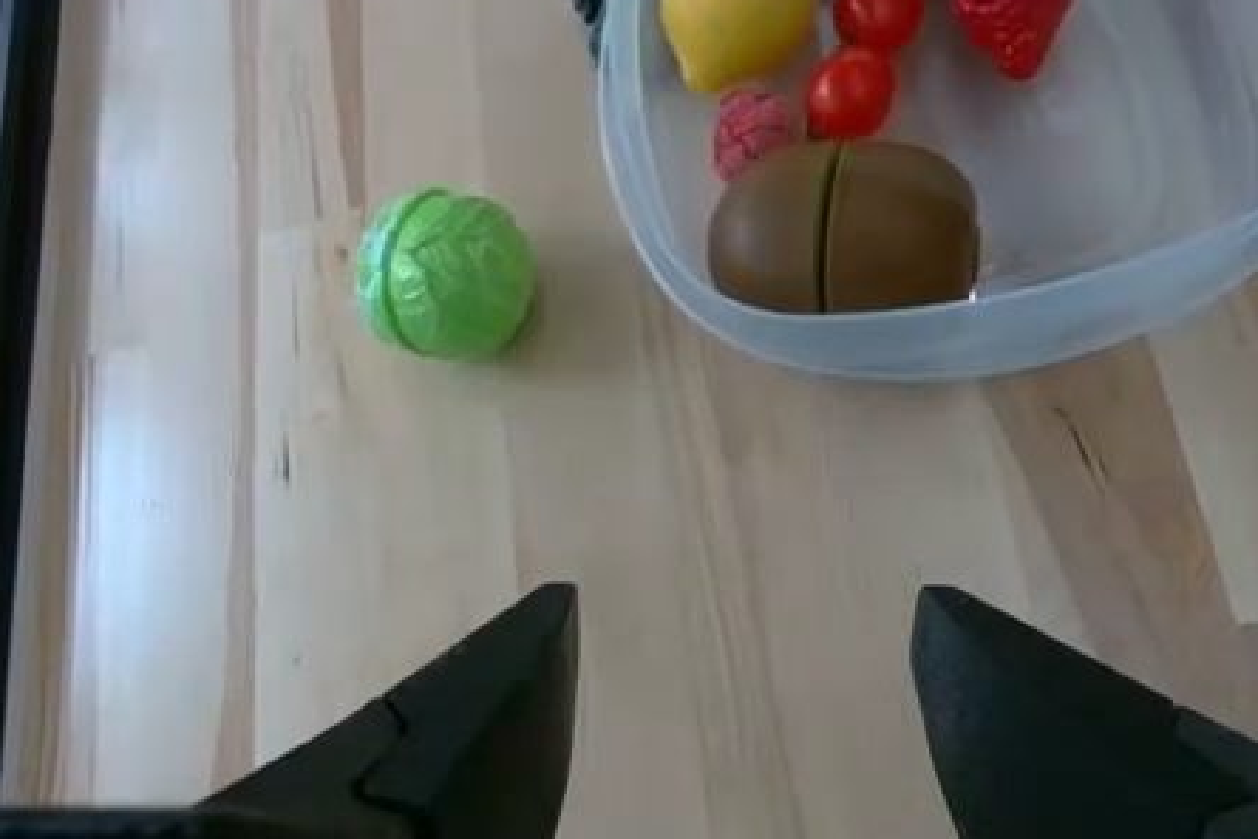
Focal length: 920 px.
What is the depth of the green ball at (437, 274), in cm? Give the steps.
True span ≈ 4.9 cm
Edge pixels: (355, 274), (534, 274)
Apparent span = 534 − 355 = 179 px
Distance from the camera = focal length × true span / apparent span = 920 × 4.9 / 179 = 25.2 cm
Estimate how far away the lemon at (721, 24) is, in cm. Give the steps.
True span ≈ 4.0 cm
Edge pixels: (661, 24), (808, 24)
Apparent span = 808 − 661 = 147 px
Distance from the camera = focal length × true span / apparent span = 920 × 4.0 / 147 = 25.0 cm
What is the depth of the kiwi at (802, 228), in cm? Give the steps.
True span ≈ 6.3 cm
Edge pixels: (708, 232), (974, 222)
Apparent span = √((974 − 708)² + (232 − 222)²) = 266 px
Distance from the camera = focal length × true span / apparent span = 920 × 6.3 / 266 = 21.8 cm
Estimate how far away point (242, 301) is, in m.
0.313
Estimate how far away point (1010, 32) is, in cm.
24.1
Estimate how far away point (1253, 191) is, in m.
0.236
